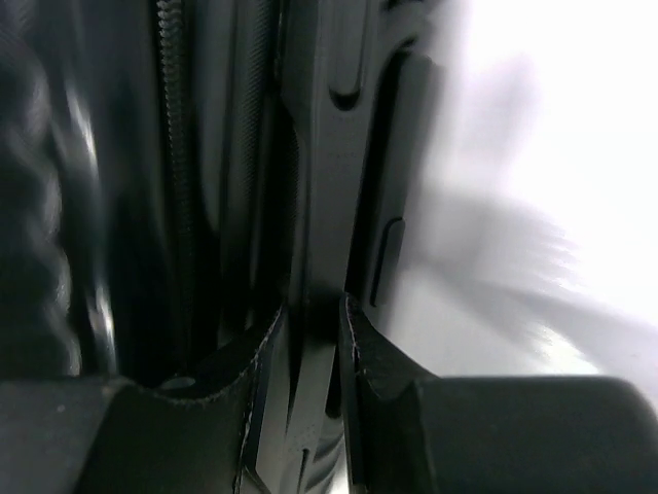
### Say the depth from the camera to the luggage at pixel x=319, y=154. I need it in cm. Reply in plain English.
Somewhere near 11.9 centimetres.

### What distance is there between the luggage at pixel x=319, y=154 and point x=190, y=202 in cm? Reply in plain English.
About 4.5 centimetres.

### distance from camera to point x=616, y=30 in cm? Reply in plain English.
11.7 centimetres.

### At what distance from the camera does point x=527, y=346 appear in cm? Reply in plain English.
14.9 centimetres or so.

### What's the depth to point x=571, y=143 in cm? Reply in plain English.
Estimated at 13.0 centimetres.

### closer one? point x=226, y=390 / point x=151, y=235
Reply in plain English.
Point x=226, y=390 is in front.

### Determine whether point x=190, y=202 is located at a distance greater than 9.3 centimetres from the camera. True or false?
True.

